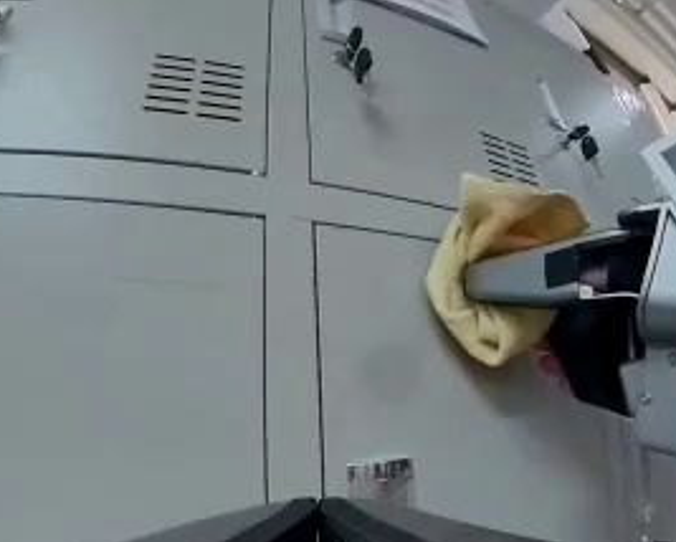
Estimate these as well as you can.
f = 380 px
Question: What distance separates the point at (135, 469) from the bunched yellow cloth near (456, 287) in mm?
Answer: around 209 millimeters

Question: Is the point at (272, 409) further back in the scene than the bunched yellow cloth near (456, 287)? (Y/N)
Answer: N

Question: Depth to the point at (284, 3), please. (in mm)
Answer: around 328 millimeters

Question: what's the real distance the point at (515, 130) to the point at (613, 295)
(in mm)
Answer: around 284 millimeters

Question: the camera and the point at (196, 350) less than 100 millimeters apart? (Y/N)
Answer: N

